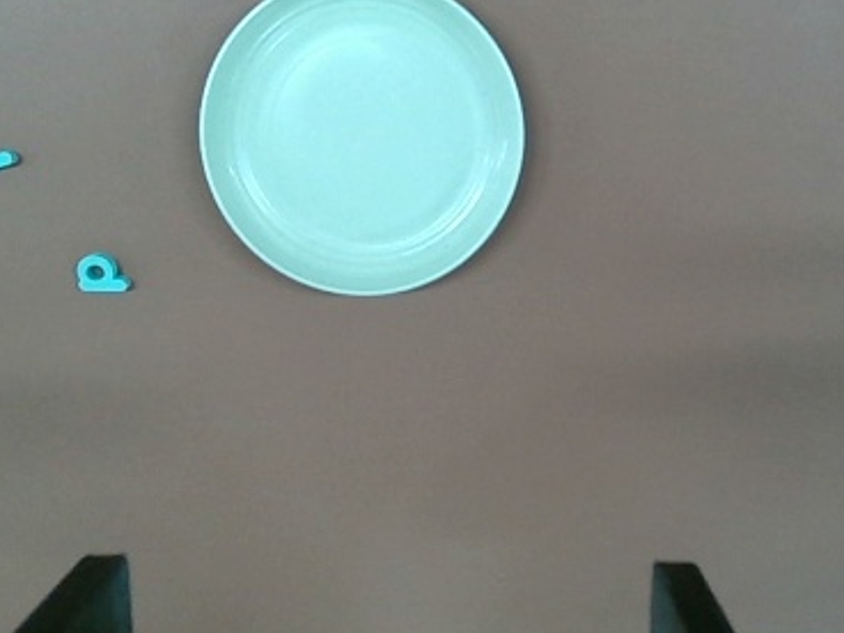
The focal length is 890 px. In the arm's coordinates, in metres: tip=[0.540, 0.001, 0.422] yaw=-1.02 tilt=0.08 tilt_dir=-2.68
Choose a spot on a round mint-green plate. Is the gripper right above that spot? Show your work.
Round mint-green plate: at (363, 115)
Where the gripper would land: (438, 222)
Error right in the picture ≈ -0.046 m
Error up in the picture ≈ 0.068 m
Picture right, in the arm's axes = (cos(yaw), sin(yaw)) = (cos(-1.02), sin(-1.02)) = (0.523, -0.852)
Picture up, in the arm's axes = (-sin(yaw), cos(yaw)) = (0.852, 0.523)
Move = error right * picture right + error up * picture up = -0.046 * (0.523, -0.852) + 0.068 * (0.852, 0.523) = (0.034, 0.075) m
Target = tip + move = (0.540, 0.001) + (0.034, 0.075) = (0.574, 0.076) m
Length of the move = sqrt(0.034^2 + 0.075^2) = 0.082 m
Lined up (within 0.02 m)? 0.082 >= 0.02, so no
